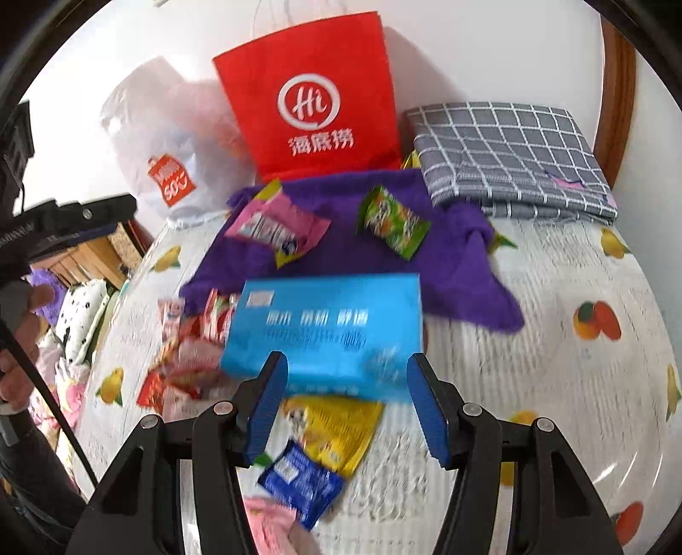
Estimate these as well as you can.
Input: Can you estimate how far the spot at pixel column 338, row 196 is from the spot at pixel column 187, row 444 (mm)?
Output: about 371 mm
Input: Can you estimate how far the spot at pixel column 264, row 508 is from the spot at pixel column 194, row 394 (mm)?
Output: about 128 mm
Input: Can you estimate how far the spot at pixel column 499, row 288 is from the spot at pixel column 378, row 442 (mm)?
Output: about 168 mm
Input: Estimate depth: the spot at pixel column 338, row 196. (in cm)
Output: about 37.7 cm
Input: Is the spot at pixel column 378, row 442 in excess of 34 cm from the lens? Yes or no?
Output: no
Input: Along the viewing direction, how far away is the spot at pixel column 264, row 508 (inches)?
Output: about 5.4 in
